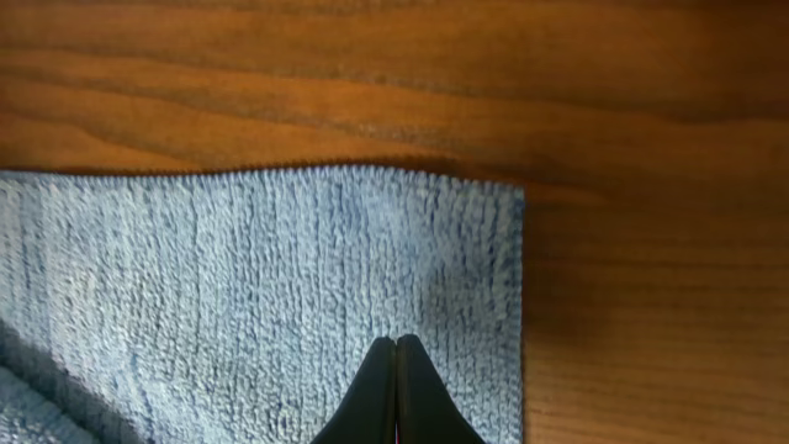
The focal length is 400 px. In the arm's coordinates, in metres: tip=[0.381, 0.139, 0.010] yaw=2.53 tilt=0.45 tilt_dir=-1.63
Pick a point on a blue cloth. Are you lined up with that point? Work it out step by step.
Blue cloth: at (204, 290)
Going straight down, the gripper lands at: (408, 338)
Offset right in the picture ≈ -0.068 m
Offset up in the picture ≈ 0.010 m
Picture right, in the arm's axes = (cos(yaw), sin(yaw)) = (cos(2.53), sin(2.53)) = (-0.819, 0.574)
Picture up, in the arm's axes = (-sin(yaw), cos(yaw)) = (-0.574, -0.819)
Move = offset right * picture right + offset up * picture up = -0.068 * (-0.819, 0.574) + 0.010 * (-0.574, -0.819) = (0.050, -0.047) m
Goal = tip + move = (0.381, 0.139) + (0.050, -0.047) = (0.431, 0.092) m
Distance to move = sqrt(0.050^2 + (-0.047)^2) = 0.069 m
Lined up (within 0.02 m)? 0.069 >= 0.02, so no
